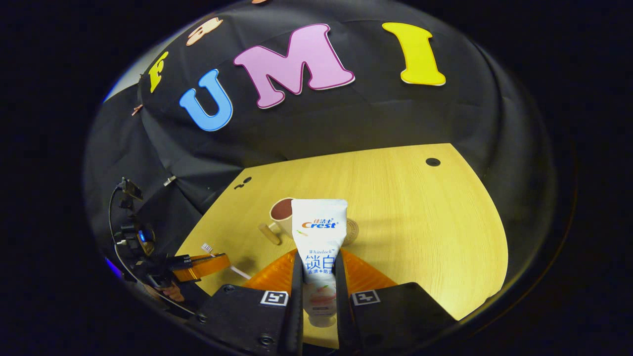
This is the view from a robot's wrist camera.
* **depth to the surface at column 285, row 208:** 15.0 inches.
* **Distance (the surface at column 313, row 271, the surface at column 229, row 275):** 15.3 inches.
* **less depth (the surface at column 313, row 271 vs the surface at column 425, row 98):** The surface at column 313, row 271.
* **more remote of the surface at column 229, row 275 and the surface at column 226, row 230:** The surface at column 226, row 230.
* **measured distance the surface at column 226, row 230 to the surface at column 337, row 234:** 21.1 inches.
* **direct distance the surface at column 386, row 224–the surface at column 285, row 208:** 9.5 inches.
* **the surface at column 386, row 224 compared to the surface at column 337, row 234, nearer:** The surface at column 337, row 234.
